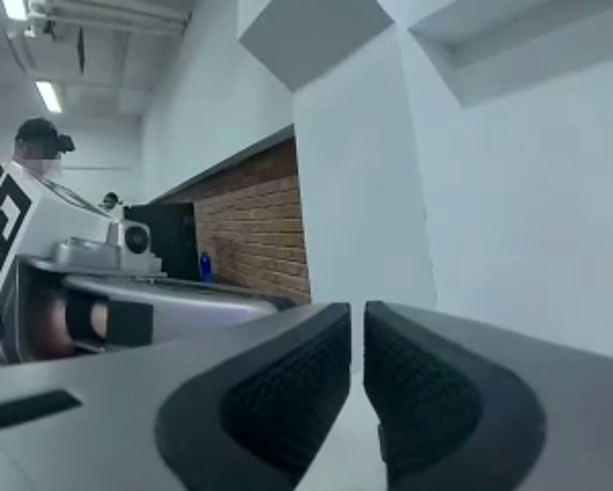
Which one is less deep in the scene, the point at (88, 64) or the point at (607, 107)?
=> point at (607, 107)
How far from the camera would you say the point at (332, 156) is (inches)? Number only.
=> 26.9
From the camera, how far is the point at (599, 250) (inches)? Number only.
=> 16.1
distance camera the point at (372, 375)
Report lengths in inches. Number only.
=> 4.4
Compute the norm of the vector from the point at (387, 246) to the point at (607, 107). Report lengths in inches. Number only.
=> 18.6
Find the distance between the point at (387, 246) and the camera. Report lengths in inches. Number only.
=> 23.2
